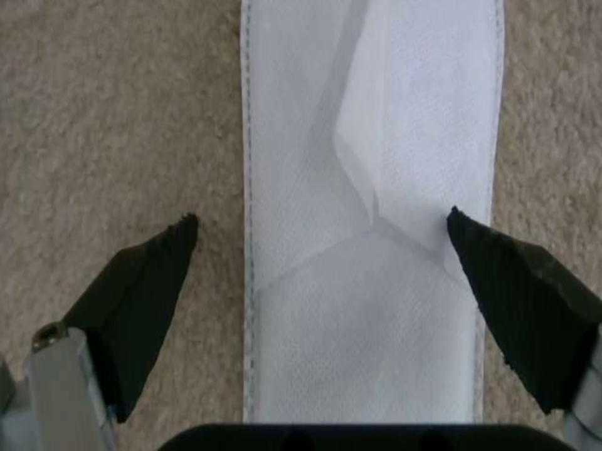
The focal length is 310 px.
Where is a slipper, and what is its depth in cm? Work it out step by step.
Location: (370, 219)
Endpoints: (245, 211), (490, 211)
Size in the image = 490 - 245 = 245 px
Real size ≈ 10.4 cm
Distance from the camera = focal length * real size / size in the image = 310 * 10.4 / 245 = 13.2 cm
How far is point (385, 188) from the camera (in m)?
0.124
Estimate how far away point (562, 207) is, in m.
0.131
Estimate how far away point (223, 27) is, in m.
0.126
